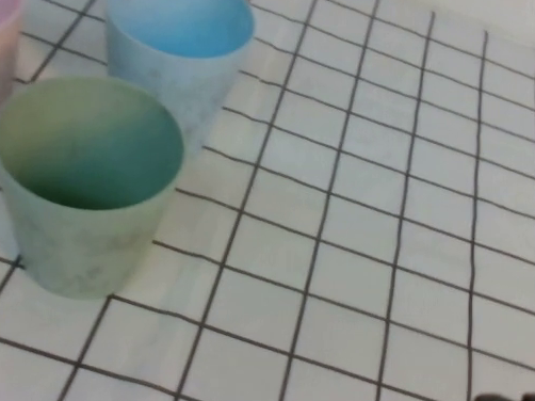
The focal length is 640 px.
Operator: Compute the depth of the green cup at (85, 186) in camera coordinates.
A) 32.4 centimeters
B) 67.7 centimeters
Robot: A
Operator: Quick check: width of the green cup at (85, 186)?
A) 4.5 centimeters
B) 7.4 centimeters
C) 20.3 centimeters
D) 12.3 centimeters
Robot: B
